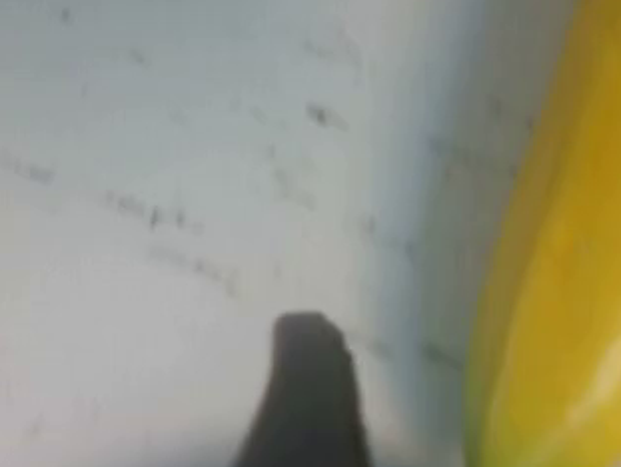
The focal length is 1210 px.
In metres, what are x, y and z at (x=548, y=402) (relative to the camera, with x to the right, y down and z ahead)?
(0.036, 0.025, 0.190)

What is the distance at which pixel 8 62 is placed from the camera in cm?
22.4

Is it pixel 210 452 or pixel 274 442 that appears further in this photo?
pixel 210 452

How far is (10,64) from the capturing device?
0.736 ft

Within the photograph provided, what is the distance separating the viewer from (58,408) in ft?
0.742

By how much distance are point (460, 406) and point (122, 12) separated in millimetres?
96

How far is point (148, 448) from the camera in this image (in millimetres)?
227

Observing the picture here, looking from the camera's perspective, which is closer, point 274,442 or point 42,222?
point 274,442

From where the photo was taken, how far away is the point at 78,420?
0.743 feet

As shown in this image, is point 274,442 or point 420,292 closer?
point 274,442

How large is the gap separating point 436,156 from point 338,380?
132mm

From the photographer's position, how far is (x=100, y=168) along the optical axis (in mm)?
226

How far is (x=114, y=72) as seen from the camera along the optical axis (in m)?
0.226

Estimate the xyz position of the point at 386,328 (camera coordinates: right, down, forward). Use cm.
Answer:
(1.4, 1.8, 22.8)

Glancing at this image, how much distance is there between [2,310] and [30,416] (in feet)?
0.068

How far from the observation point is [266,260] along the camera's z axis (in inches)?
8.92

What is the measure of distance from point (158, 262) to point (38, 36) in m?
0.049

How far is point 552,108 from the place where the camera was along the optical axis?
200 millimetres

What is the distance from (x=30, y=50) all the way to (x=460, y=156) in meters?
0.083

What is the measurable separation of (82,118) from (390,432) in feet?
0.268

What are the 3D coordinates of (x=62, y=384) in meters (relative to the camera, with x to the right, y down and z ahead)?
(-0.047, 0.029, 0.226)
